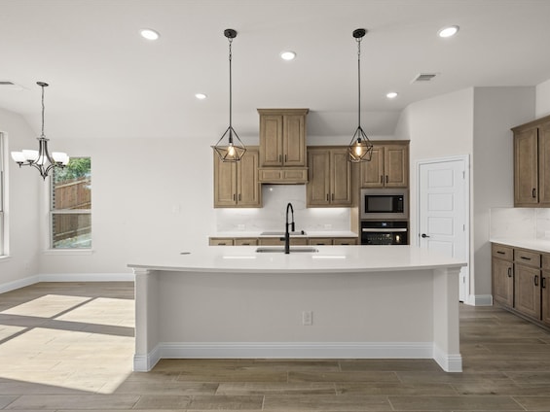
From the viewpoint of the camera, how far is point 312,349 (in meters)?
2.96

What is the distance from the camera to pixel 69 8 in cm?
263

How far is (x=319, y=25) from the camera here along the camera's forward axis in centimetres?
284

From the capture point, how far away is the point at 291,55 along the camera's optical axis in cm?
338

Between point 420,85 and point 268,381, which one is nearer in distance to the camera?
point 268,381

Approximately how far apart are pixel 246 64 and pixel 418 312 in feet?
9.84

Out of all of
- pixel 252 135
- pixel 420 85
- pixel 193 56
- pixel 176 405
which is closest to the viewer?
pixel 176 405

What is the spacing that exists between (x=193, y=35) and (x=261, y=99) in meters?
1.89

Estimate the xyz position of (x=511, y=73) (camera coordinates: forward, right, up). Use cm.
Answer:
(385, 278, 156)

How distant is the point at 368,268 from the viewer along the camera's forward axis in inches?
98.3

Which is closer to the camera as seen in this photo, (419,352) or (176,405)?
(176,405)

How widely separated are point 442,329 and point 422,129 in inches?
125

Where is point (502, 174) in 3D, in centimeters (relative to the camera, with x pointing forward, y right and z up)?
(436, 304, 42)

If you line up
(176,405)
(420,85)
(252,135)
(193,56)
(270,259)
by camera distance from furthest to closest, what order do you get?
1. (252,135)
2. (420,85)
3. (193,56)
4. (270,259)
5. (176,405)

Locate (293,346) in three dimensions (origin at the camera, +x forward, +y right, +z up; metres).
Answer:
(2.98, 0.17, -1.25)

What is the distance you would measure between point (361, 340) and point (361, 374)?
0.34 metres

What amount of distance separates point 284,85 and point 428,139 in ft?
7.54

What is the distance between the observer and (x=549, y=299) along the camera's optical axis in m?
3.42

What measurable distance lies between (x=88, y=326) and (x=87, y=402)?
166 cm

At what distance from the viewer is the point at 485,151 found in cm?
436

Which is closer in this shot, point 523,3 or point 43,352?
point 523,3

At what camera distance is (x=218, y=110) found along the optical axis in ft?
17.5

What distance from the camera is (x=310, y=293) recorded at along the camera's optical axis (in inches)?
117
